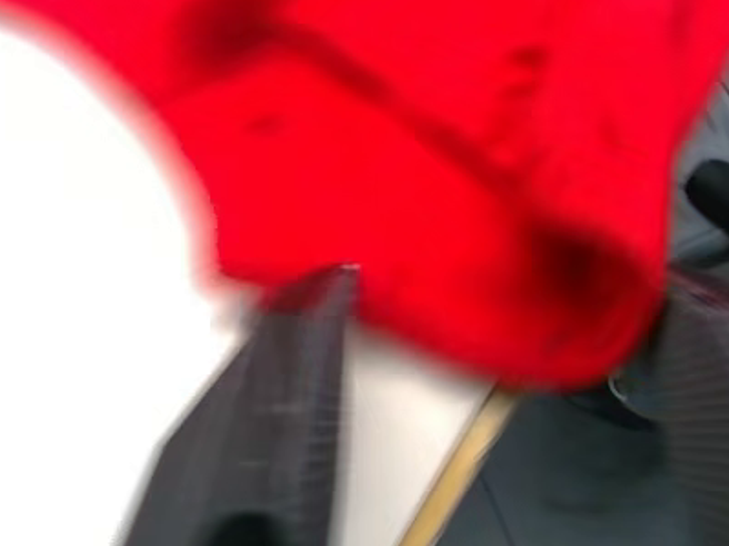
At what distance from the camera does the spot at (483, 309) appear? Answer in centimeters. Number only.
9.9
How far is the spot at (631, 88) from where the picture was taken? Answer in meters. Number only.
0.096
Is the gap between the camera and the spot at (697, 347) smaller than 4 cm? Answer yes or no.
no
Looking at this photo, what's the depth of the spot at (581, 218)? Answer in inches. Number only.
3.5
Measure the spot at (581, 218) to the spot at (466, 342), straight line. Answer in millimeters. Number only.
23
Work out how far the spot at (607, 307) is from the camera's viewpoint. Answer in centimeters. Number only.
8.9
